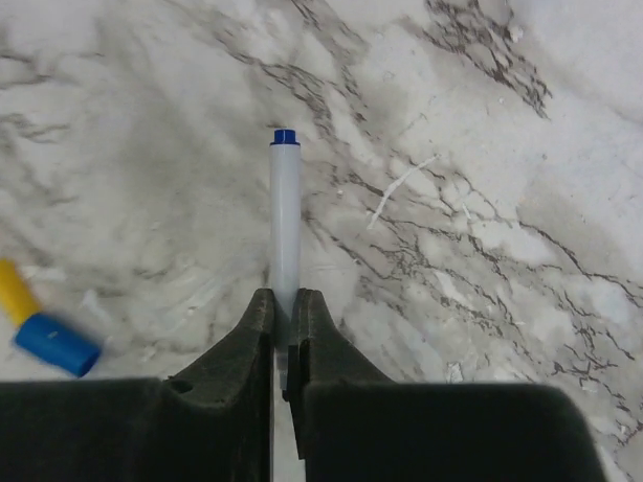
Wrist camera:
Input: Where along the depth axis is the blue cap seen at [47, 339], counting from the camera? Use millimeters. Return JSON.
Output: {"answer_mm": 184}
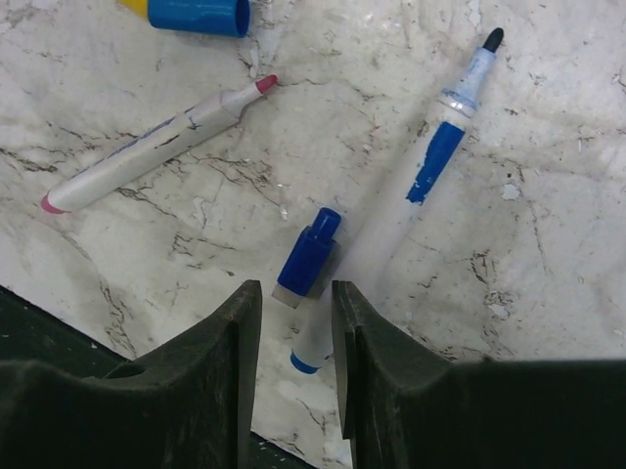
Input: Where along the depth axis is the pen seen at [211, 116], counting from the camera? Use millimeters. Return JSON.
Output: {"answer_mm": 150}
